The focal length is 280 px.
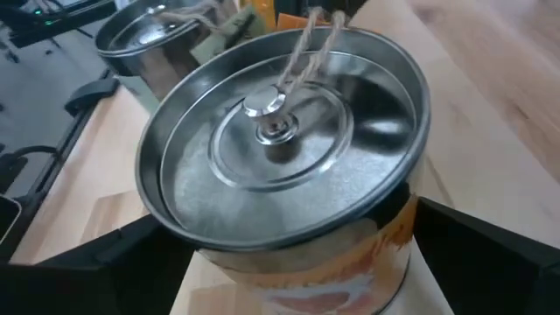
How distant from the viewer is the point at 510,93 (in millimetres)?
160

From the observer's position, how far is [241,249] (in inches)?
2.41

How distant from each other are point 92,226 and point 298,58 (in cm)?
17.4

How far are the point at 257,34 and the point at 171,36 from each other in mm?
38

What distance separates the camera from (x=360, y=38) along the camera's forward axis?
0.090 meters

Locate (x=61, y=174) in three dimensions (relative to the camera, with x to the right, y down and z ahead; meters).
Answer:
(-0.180, 0.012, 0.231)

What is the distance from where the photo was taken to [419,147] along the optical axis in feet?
0.210

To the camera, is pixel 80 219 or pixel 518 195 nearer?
pixel 518 195

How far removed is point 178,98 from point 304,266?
0.072 metres

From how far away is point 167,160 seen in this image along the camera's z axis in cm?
9.5

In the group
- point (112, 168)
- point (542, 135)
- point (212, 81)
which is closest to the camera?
point (212, 81)

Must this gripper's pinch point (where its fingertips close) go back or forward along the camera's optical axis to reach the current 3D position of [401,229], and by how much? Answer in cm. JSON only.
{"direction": "back", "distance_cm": 3.1}

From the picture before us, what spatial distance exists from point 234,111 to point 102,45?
0.315ft

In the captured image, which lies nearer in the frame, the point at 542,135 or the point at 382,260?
the point at 382,260

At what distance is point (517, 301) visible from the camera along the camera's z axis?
0.064 meters

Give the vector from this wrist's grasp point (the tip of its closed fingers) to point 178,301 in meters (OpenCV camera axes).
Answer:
(-0.061, 0.050, 0.029)

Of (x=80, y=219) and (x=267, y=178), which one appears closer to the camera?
(x=267, y=178)

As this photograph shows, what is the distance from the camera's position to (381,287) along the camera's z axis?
94 mm

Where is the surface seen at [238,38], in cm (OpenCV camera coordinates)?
(-2.0, -5.5, 12.8)

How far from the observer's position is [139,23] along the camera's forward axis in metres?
0.151

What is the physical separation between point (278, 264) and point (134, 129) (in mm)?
222

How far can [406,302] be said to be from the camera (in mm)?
112

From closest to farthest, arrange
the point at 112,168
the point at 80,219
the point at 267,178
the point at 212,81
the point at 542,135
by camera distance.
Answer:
the point at 267,178 → the point at 212,81 → the point at 542,135 → the point at 80,219 → the point at 112,168

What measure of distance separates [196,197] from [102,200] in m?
0.154

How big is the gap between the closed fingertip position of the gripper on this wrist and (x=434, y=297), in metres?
0.060

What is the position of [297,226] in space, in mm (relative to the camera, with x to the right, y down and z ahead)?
(3, 15, 66)

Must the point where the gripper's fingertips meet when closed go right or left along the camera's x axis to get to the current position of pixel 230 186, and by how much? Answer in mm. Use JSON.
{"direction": "left", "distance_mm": 25}
